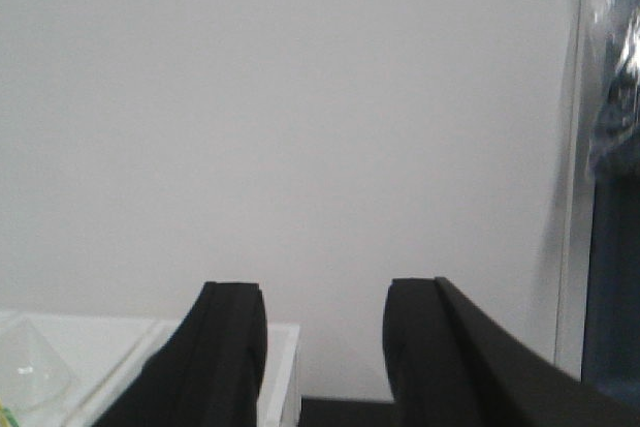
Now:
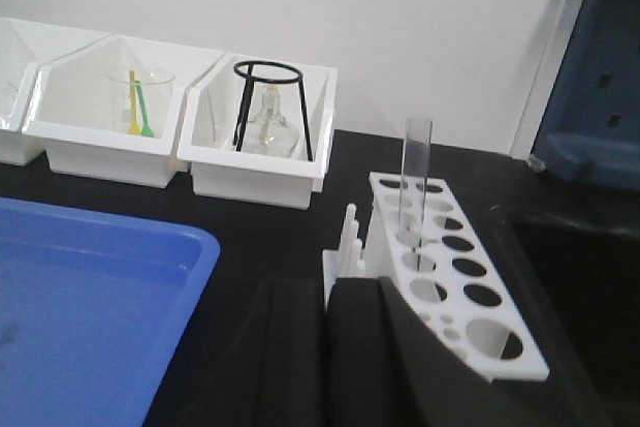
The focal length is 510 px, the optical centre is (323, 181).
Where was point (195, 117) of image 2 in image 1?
out of view
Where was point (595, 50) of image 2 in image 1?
[627, 262]
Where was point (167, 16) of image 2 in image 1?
[94, 278]
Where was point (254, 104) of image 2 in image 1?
hidden
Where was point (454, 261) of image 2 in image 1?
out of view
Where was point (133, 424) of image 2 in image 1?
out of view
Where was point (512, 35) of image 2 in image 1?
[516, 252]
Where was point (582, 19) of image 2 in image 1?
[600, 226]
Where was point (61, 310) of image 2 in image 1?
out of view
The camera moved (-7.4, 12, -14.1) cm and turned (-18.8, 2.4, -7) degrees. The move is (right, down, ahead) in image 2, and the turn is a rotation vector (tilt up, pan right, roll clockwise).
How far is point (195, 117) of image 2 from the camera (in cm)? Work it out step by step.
Same point in image 1: out of view, so can't triangulate
Depth by eye ≈ 53.3 cm
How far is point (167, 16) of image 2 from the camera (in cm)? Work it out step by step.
Same point in image 1: (94, 278)
Lens distortion: small
Without the rotation = (94, 278) rotated by (18.8, -2.4, 7) degrees = (67, 79)
Shift in x = 67 − 167 = -100 px
Pixels from centre = 67 − 323 = -256 px
Depth = (focal length × move right − pixels from centre × move ahead) / shift = (510 × (-7.4) − (-256) × (-14.1)) / (-100) = (-3774 − 3609.6) / (-100) = -7383.6 / (-100) = 73.8 cm
